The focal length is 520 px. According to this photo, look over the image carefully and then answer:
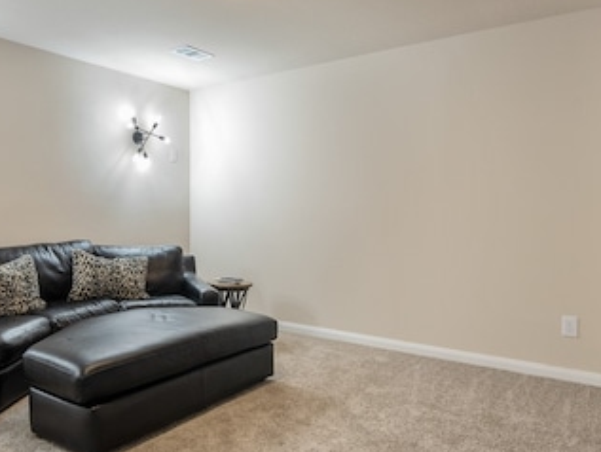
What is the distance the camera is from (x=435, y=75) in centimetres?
433

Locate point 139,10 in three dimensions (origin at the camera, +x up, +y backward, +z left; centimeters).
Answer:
(145, -348, 110)

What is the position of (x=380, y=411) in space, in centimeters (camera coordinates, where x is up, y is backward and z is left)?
(-106, -297, -43)

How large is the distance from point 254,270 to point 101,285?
5.66 feet

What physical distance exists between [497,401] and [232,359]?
5.26 feet

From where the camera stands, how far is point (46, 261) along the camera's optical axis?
3.79 metres

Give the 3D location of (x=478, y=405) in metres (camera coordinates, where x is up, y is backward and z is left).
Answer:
(-1.06, -3.15, -1.02)

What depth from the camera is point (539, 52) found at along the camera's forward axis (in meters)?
3.96

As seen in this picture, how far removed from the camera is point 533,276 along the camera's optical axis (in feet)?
13.0

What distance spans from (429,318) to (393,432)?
1.75m

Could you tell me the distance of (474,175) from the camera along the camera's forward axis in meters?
4.17

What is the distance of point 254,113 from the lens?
5252 mm

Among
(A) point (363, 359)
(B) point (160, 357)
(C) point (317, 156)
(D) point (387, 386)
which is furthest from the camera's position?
(C) point (317, 156)

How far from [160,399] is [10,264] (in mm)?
1694

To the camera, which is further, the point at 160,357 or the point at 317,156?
the point at 317,156

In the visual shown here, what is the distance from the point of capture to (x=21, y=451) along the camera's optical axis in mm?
2202

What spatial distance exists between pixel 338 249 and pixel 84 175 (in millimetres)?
2420

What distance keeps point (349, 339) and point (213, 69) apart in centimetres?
279

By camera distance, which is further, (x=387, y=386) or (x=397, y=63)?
(x=397, y=63)

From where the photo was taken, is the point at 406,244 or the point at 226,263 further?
the point at 226,263

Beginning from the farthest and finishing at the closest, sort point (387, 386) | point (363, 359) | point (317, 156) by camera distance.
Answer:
point (317, 156), point (363, 359), point (387, 386)

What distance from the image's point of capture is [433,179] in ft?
14.2

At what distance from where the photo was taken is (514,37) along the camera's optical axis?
404 centimetres
